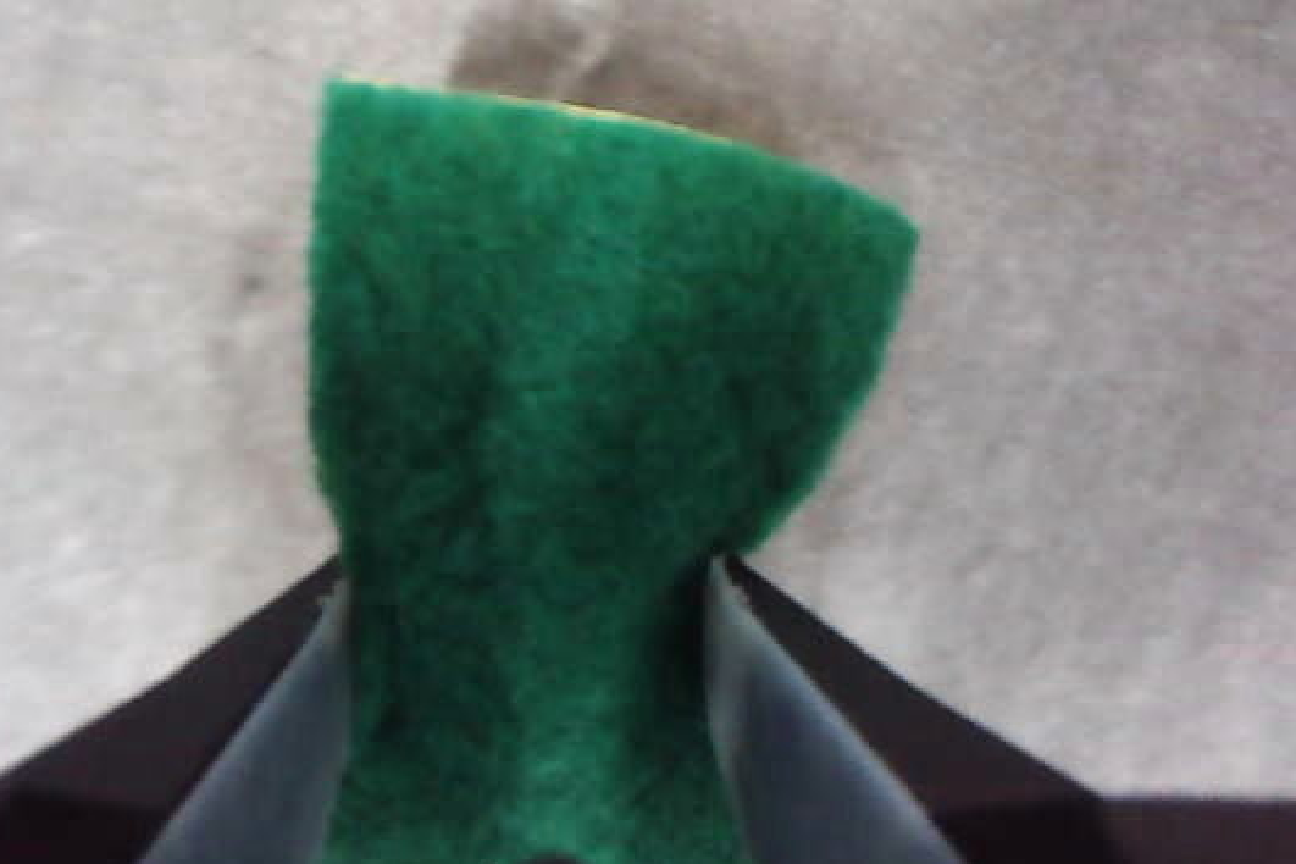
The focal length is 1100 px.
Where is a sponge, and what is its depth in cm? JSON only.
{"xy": [601, 328], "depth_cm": 11.9}
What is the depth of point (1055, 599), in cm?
14.5
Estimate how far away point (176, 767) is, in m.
0.082
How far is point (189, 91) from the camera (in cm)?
14.6
